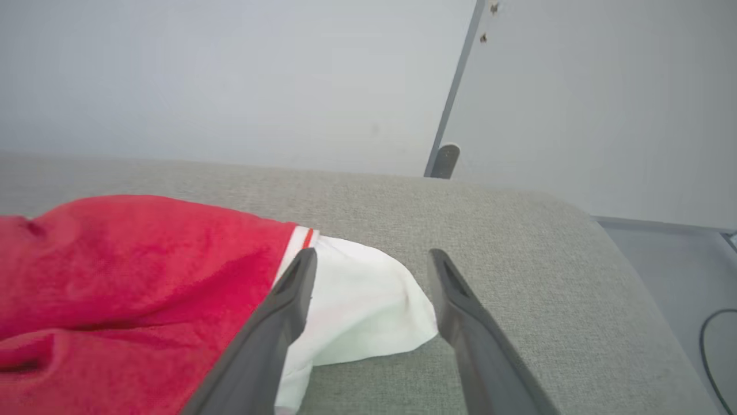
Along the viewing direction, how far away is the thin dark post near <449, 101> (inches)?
17.2 inches

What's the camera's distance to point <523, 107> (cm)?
48.8 centimeters

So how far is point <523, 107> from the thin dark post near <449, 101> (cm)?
15.1 centimeters

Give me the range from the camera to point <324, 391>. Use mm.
157 millimeters

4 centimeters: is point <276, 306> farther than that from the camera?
yes

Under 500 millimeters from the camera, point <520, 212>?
yes

